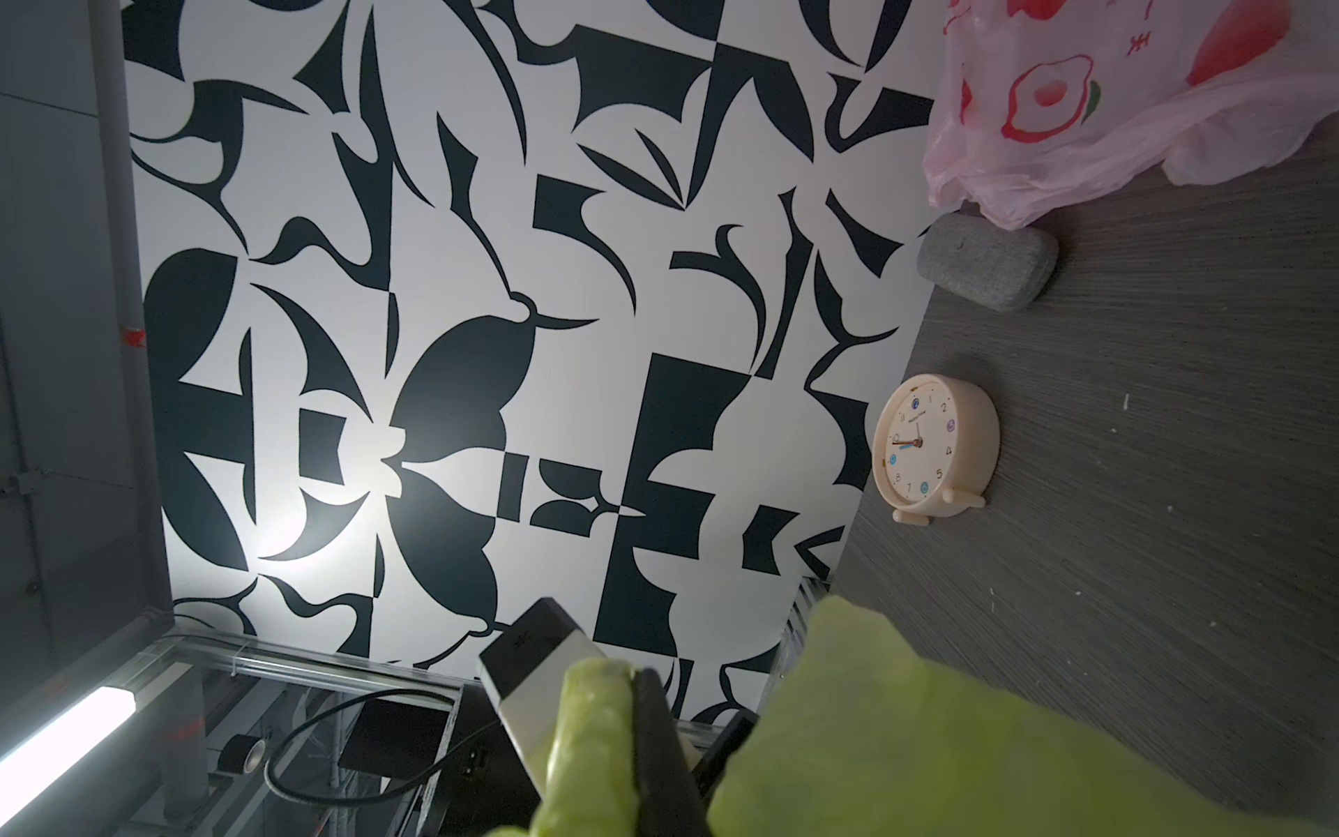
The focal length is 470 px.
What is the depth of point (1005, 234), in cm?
37.7
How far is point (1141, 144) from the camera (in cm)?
27.7
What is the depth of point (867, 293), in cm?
58.5
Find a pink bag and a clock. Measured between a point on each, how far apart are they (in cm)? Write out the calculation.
Pink bag: pixel (1081, 88), depth: about 33.9 cm
Clock: pixel (936, 434), depth: about 42.1 cm
Offset in the image plane: about 24.1 cm
Depth offset = 42.1 - 33.9 = 8.2 cm
Distance = sqrt(offset in the image plane^2 + depth offset^2) = sqrt(24.1^2 + 8.2^2) = 25.5 cm
